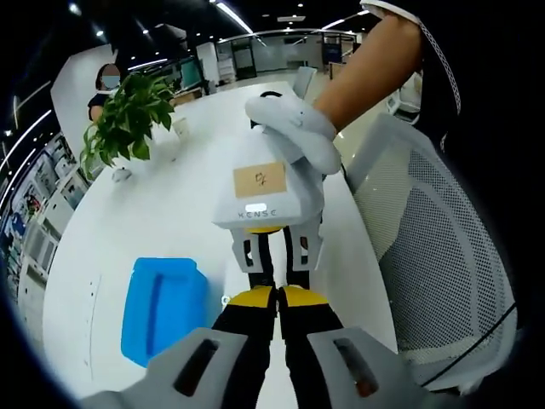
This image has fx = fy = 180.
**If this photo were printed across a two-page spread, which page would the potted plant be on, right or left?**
left

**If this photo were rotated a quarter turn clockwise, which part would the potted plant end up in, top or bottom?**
top

